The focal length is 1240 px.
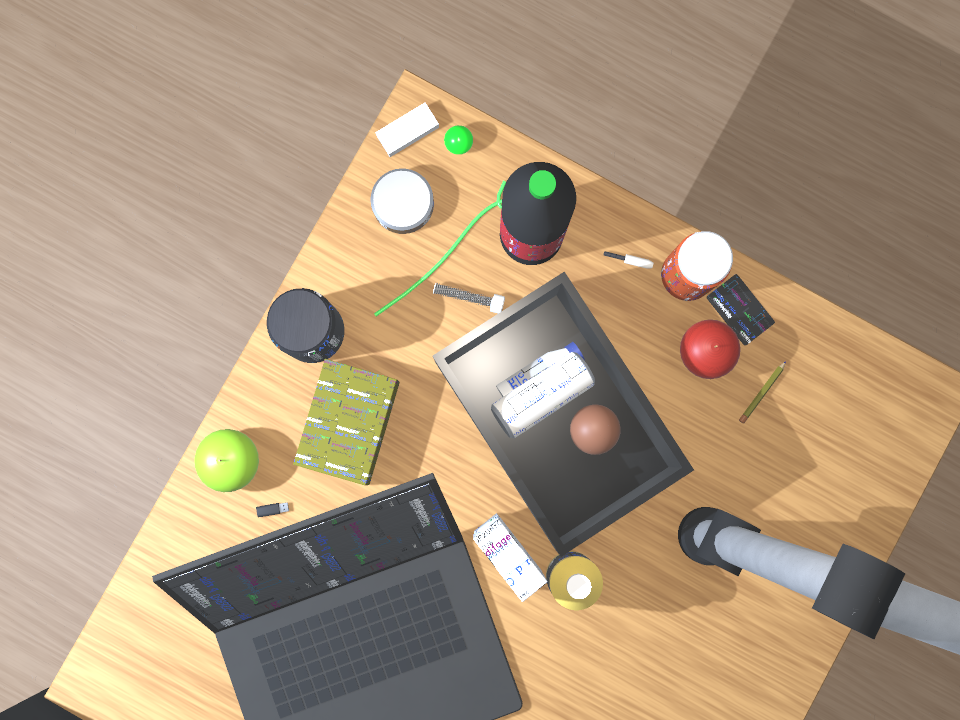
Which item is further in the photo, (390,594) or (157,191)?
(157,191)

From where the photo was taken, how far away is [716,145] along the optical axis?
8.245 feet

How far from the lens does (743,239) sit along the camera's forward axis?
2498 mm

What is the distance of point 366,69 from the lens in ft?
8.29

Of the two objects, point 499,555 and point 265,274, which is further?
point 265,274

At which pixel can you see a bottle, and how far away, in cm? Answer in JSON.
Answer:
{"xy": [536, 212], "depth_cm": 144.2}

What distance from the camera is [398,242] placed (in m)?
1.71

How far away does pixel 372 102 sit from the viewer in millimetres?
2521

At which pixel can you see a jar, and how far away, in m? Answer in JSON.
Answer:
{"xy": [697, 266], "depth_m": 1.560}

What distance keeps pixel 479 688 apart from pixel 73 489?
1154 mm

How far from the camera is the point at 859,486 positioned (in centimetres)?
168.3

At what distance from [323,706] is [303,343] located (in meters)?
0.49

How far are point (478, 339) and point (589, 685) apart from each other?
0.49 meters

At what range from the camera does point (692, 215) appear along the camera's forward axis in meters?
2.50

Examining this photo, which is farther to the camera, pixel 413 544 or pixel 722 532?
pixel 413 544

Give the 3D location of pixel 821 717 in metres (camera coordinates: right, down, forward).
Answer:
(0.665, 0.696, 2.421)

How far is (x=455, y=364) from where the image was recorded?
1.69 metres

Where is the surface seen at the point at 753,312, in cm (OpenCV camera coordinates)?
(37.4, -6.5, 170.1)

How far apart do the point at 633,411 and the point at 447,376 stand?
0.894 ft
